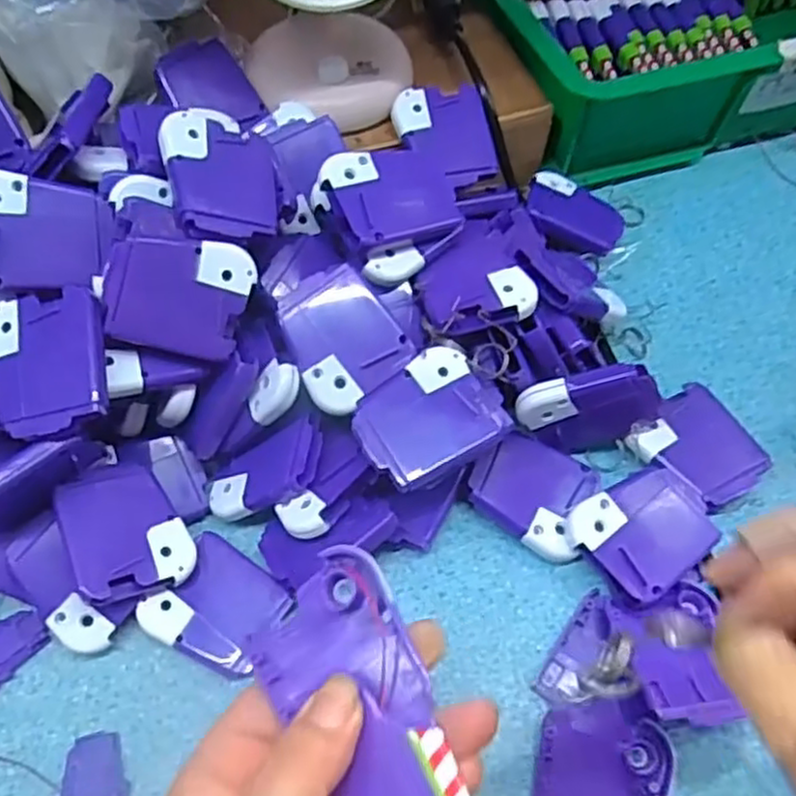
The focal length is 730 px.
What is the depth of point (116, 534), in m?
0.33
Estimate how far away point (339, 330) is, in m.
0.34
